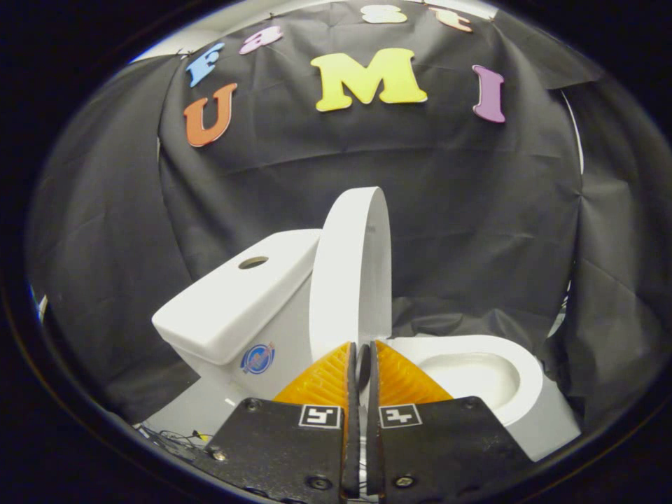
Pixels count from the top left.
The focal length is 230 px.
[request] depth from camera for the tank at 240,297
[reply] Approx. 224 mm.
[request] ok so the point at 510,362 and the point at 178,241, which one is further away from the camera in this shot
[reply] The point at 178,241.
[request] Is it the point at 299,320 or the point at 479,277 that's closer to the camera?
[reply] The point at 299,320.
[request] Compare the depth of the point at 513,362 and the point at 282,314; which is closer to the camera?
[reply] The point at 282,314.
[request] Tell me how far into the scene the point at 477,147 sits, measured from the camera.
[reply] Approx. 642 mm.
